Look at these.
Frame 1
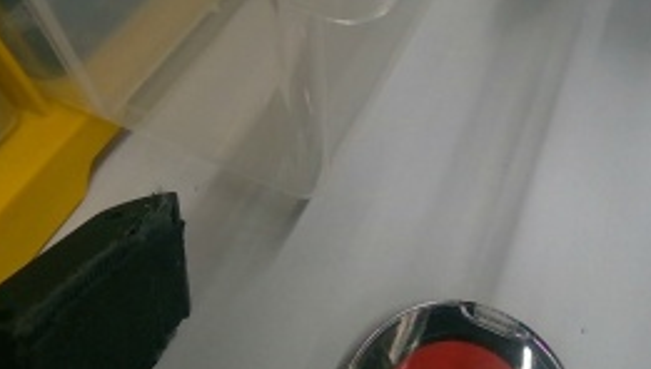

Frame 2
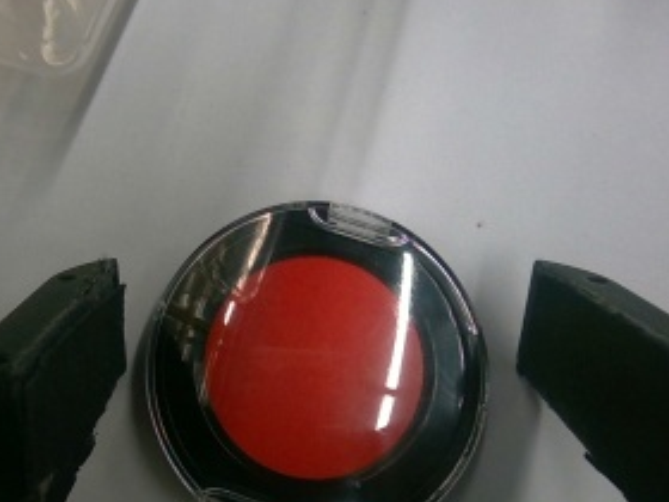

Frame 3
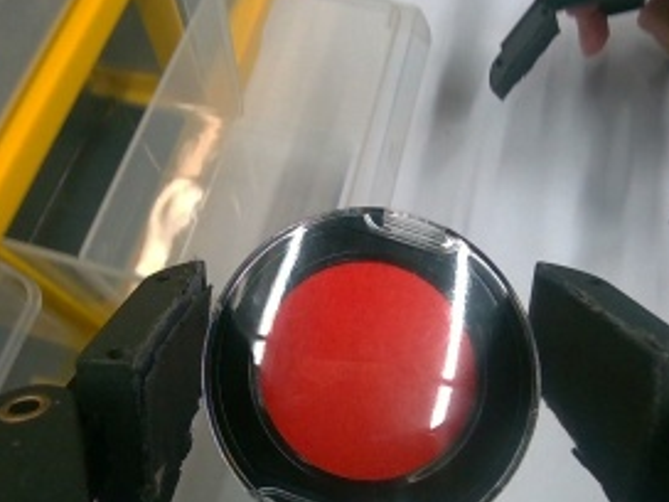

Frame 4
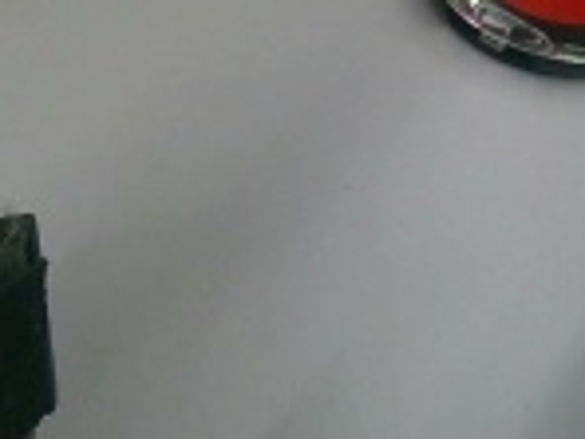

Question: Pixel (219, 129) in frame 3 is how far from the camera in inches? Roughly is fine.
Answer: The camera is 11 inches from pixel (219, 129) in frame 3.

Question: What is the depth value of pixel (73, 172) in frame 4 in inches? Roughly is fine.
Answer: The depth is 6 inches.

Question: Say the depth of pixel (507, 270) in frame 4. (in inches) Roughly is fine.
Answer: Looks like 6 inches.

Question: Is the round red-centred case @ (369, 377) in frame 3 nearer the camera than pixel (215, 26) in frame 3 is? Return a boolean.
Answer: true

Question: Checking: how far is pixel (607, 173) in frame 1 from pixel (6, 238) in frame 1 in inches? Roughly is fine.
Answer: Approximately 7 inches.

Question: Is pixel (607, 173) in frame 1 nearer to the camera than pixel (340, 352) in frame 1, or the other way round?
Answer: Pixel (340, 352) in frame 1 is in front.

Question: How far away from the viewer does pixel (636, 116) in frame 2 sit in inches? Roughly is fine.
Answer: About 5 inches.

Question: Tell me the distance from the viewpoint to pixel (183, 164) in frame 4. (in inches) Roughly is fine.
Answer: About 6 inches from the camera.

